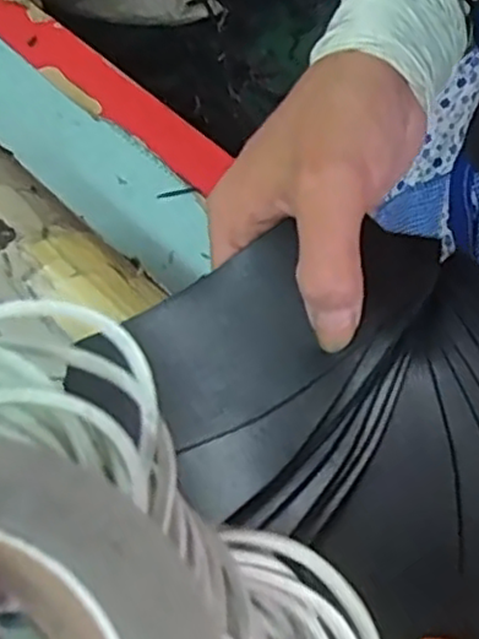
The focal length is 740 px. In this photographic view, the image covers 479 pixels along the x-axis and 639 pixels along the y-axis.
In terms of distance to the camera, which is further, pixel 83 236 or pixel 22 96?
pixel 22 96

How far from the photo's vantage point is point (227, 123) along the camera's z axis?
4.923 feet

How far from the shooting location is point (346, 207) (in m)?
0.244

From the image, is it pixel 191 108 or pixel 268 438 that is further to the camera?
pixel 191 108

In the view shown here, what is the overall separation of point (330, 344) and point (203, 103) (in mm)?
1296

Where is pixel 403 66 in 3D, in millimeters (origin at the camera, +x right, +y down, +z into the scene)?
(61, -94, 263)

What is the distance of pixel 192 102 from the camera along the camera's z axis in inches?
58.21

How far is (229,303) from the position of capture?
0.926 ft

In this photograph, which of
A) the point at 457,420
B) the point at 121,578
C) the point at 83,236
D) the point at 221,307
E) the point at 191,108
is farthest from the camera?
the point at 191,108

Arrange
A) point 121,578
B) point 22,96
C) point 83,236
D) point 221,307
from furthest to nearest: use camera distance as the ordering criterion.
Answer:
point 22,96 > point 83,236 > point 221,307 > point 121,578

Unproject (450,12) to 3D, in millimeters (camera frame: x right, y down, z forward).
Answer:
(85, -123, 282)

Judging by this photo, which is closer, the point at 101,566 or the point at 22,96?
the point at 101,566

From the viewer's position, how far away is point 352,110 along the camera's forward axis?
24.9 centimetres

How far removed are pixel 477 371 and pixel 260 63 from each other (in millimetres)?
1484

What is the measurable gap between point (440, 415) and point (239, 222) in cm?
10.0

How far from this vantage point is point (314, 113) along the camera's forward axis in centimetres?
25.4

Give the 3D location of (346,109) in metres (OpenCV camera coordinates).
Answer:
(0.037, -0.073, 0.250)

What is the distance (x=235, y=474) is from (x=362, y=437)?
0.046 metres

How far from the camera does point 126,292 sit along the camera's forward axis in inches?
13.17

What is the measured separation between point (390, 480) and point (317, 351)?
5.2 cm

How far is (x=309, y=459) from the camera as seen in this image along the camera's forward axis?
0.866 ft

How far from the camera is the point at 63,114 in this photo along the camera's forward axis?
1.817 ft

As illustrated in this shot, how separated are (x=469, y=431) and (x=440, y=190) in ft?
0.577
